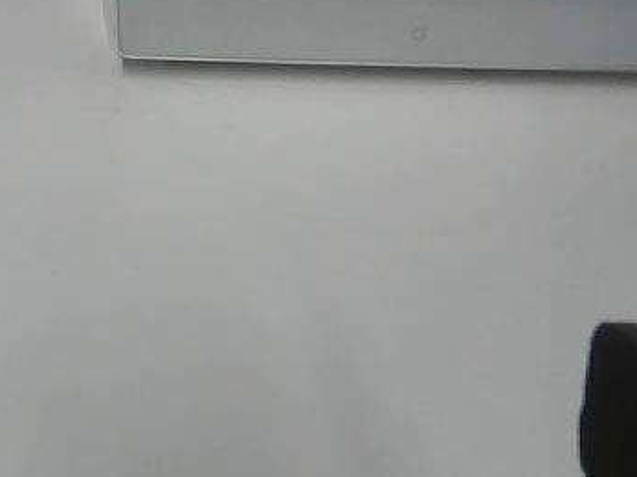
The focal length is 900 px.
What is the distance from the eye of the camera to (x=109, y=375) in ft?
1.297

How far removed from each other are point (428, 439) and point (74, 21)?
32.5 cm

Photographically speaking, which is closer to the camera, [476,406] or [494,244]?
[476,406]

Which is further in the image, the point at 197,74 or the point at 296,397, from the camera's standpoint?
the point at 197,74

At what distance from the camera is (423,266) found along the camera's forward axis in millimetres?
451

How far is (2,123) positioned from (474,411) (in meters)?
0.284

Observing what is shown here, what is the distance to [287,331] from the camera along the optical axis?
1.379 ft

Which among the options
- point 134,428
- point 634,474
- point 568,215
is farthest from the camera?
point 568,215

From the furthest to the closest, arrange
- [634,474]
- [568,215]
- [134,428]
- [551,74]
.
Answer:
1. [551,74]
2. [568,215]
3. [134,428]
4. [634,474]

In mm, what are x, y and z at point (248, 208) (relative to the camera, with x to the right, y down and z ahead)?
(-36, -15, 463)

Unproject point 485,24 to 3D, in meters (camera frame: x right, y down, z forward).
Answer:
(0.092, -0.119, 0.511)

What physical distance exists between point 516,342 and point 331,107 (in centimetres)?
16.8

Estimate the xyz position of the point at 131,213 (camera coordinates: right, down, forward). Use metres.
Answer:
(-0.095, -0.012, 0.451)

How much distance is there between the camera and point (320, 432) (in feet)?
1.286

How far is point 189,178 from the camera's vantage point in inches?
18.51

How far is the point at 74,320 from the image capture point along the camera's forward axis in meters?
0.410

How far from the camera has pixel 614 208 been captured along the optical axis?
48.9cm

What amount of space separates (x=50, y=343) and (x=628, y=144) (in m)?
0.329

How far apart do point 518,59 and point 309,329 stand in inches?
8.54

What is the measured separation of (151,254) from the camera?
0.438m

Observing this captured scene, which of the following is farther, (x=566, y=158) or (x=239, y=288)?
(x=566, y=158)

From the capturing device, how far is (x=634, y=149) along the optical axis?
518 millimetres

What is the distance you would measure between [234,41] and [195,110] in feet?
0.146
